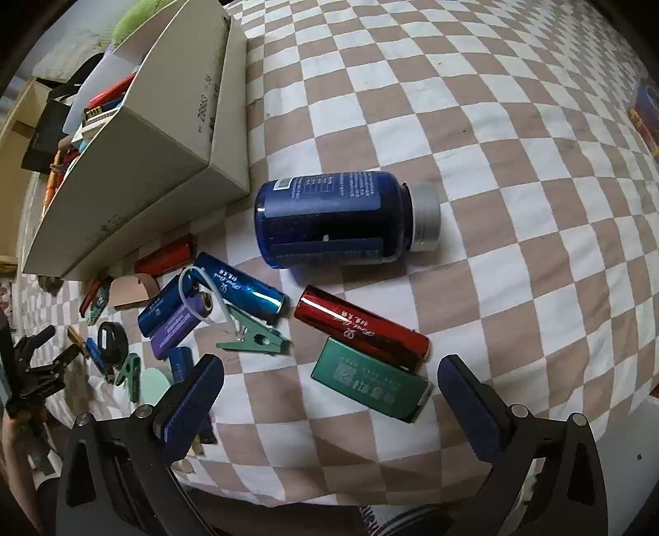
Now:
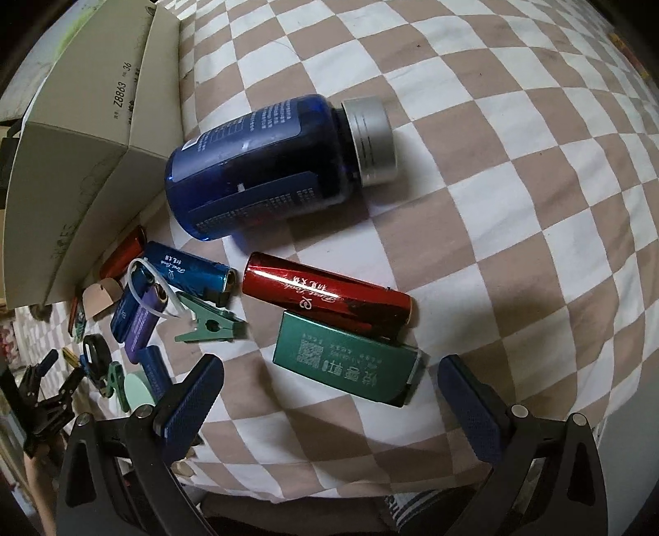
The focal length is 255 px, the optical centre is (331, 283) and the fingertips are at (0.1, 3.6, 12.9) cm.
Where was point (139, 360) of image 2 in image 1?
[166, 357]
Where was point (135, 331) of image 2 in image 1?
[168, 329]
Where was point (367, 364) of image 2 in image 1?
[389, 386]
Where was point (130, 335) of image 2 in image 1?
[161, 332]
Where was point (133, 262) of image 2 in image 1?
[187, 268]
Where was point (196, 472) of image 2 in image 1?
[196, 470]
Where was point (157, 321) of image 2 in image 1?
[196, 326]
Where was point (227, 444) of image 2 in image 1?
[241, 446]
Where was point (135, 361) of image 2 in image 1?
[161, 357]
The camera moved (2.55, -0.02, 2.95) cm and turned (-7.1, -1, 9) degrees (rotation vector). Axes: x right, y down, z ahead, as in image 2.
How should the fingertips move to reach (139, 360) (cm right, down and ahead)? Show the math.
Same point in image 1: (166, 357)
Lens distortion: too large to triangulate
Estimated depth ≈ 14.2 cm
Right of the camera ≈ -14.3 cm
Down from the camera ≈ 5.7 cm
Offset = (right, down, depth) − fingertips = (-14.3, 5.7, 14.2) − (0.1, 3.6, 12.9) = (-14.4, 2.1, 1.3) cm
Would closing now pinch that exact spot? no
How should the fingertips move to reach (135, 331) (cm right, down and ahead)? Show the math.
Same point in image 1: (168, 329)
Lens distortion: too large to triangulate
Estimated depth ≈ 14.4 cm
Right of the camera ≈ -14.5 cm
Down from the camera ≈ 3.5 cm
Offset = (right, down, depth) − fingertips = (-14.5, 3.5, 14.4) − (0.1, 3.6, 12.9) = (-14.6, -0.1, 1.5) cm
Would closing now pinch that exact spot? no
